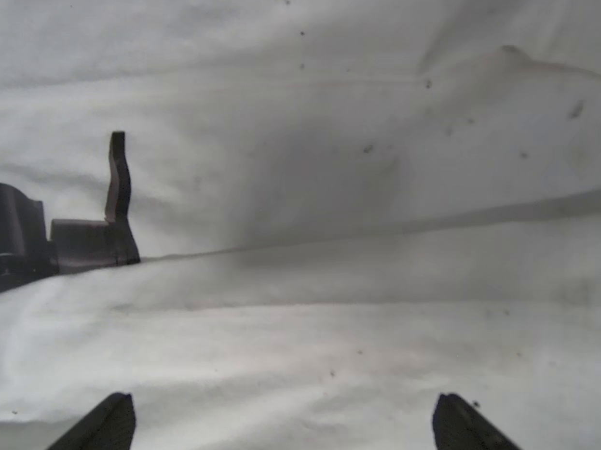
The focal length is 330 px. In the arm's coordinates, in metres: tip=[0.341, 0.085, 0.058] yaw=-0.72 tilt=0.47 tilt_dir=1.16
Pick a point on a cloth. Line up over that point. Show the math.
Cloth: pixel (287, 359)
Going straight down, the gripper lands at: (298, 350)
Offset right in the picture ≈ -0.005 m
Offset up in the picture ≈ -0.005 m
Picture right, in the arm's axes = (cos(yaw), sin(yaw)) = (cos(-0.72), sin(-0.72)) = (0.752, -0.659)
Picture up, in the arm's axes = (-sin(yaw), cos(yaw)) = (0.659, 0.752)
Move = offset right × picture right + offset up × picture up = -0.005 × (0.752, -0.659) + (-0.005) × (0.659, 0.752) = (-0.007, 0.000) m
Target = tip + move = (0.341, 0.085) + (-0.007, 0.000) = (0.334, 0.085) m
Length of the move = √((-0.007)² + 0.000²) = 0.007 m
Lined up already (within 0.02 m)? 0.007 < 0.02, so yes
